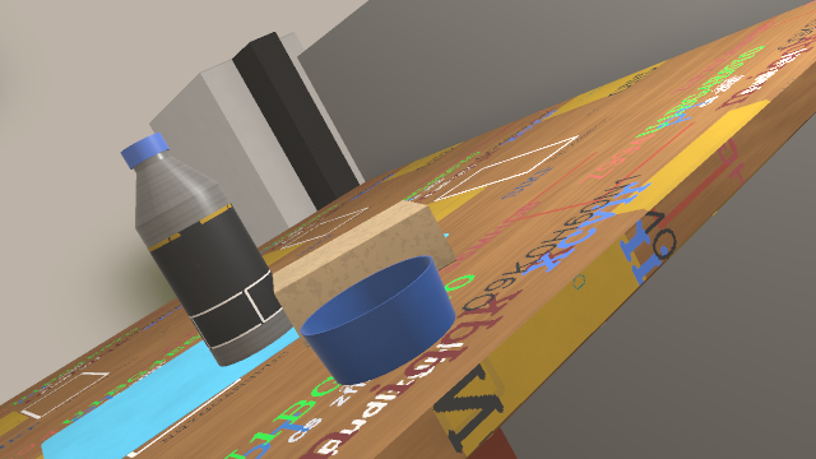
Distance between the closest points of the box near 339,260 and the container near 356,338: 5.3 cm
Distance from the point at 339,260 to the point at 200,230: 10.9 cm
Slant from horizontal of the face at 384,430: 1 deg
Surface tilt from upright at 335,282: 0 deg
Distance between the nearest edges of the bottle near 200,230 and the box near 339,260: 0.4 cm
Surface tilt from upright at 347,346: 6 deg
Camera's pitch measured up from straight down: 81 deg
